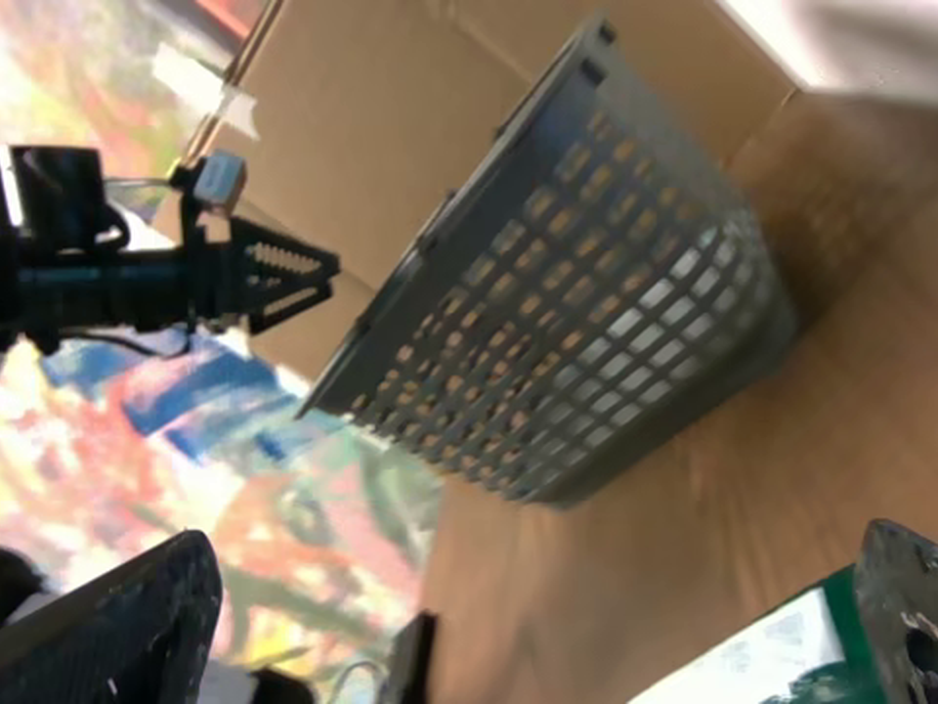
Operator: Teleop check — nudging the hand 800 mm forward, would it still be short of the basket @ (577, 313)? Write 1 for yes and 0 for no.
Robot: 0
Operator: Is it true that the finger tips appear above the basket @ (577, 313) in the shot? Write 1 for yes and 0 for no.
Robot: 0
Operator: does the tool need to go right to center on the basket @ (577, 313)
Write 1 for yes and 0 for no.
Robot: 1
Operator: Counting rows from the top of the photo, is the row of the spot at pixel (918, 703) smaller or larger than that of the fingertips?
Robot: larger
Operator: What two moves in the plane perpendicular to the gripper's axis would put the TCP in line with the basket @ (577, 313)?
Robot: right 37 mm and down 107 mm
